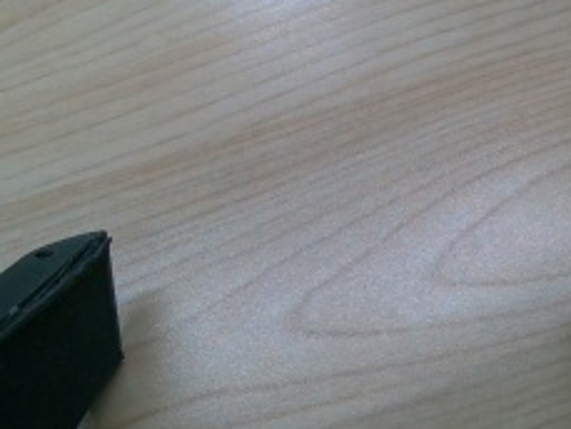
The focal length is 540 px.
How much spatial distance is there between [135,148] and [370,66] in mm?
57

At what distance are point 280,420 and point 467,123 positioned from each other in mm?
74

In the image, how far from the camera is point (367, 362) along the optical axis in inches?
3.76

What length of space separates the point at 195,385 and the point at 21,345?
39 millimetres

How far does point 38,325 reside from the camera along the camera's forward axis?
66mm

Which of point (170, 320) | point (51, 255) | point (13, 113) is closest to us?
point (51, 255)

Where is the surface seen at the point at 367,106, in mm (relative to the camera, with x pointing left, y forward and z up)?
(-19, 122, 24)

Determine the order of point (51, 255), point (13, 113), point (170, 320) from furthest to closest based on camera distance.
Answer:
1. point (13, 113)
2. point (170, 320)
3. point (51, 255)

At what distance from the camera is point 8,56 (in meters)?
0.134

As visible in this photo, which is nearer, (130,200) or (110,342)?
(110,342)

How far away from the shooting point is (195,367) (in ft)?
0.319

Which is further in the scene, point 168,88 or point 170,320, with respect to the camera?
point 168,88

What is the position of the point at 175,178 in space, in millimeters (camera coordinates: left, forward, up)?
(23, 116, 8)

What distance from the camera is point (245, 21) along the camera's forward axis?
0.444 feet

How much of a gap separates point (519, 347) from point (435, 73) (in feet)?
0.213

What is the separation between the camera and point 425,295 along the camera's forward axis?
0.329 ft

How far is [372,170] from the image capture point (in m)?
0.114

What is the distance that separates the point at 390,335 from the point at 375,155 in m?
0.039

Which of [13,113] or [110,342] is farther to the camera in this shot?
[13,113]

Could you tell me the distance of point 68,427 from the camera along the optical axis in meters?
0.072

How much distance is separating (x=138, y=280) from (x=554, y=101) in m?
0.098

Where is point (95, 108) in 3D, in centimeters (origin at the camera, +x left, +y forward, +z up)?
(4.2, 12.5, 2.4)

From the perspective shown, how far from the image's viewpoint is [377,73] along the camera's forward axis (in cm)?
12.6
